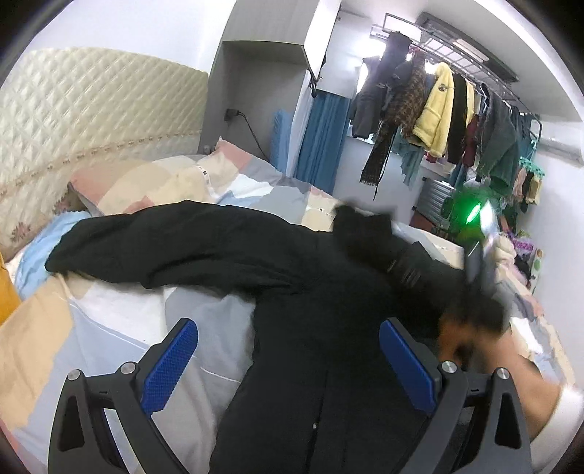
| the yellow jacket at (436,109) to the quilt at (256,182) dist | 121.9 cm |
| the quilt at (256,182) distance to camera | 85.1 cm |
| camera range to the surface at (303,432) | 15.0 cm |
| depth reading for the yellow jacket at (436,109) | 94.8 cm |
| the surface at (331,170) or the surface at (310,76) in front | the surface at (310,76) |
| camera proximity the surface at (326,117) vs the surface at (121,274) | the surface at (121,274) |
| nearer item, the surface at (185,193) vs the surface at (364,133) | the surface at (185,193) |
